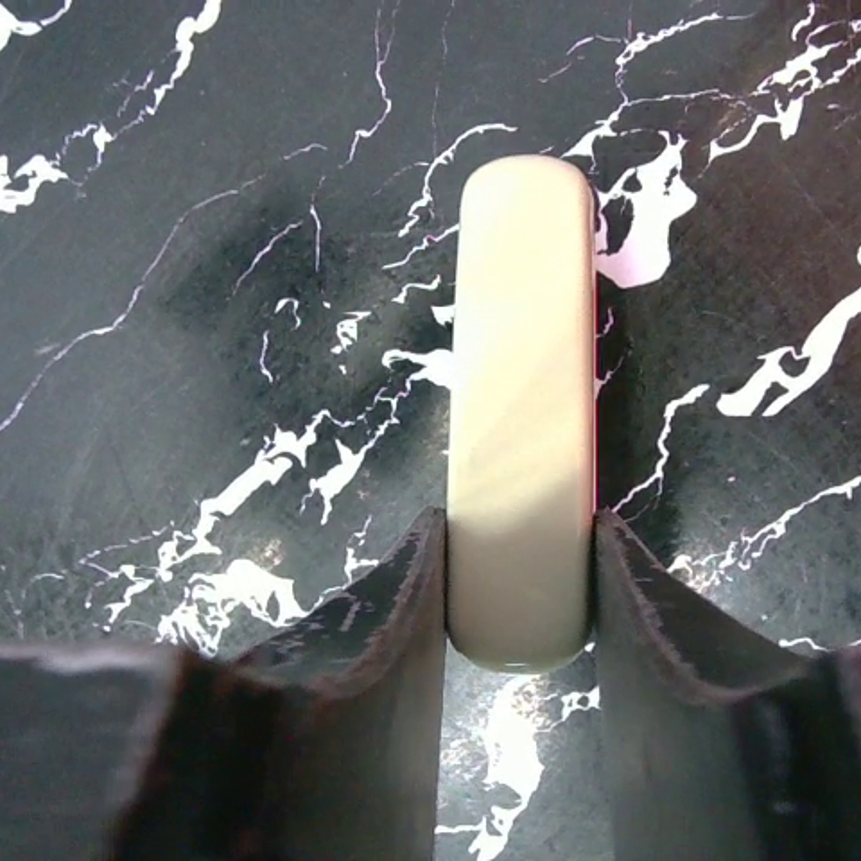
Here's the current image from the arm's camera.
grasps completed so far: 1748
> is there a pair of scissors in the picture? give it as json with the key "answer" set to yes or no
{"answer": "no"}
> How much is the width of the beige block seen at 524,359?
The beige block seen at 524,359 has a width of 0.027 metres.
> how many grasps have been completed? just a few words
1748 grasps
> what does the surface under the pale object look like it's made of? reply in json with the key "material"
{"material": "dark marble or marble-look stone with white veins"}
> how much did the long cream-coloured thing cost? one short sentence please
i can't tell what it cost from a photo.
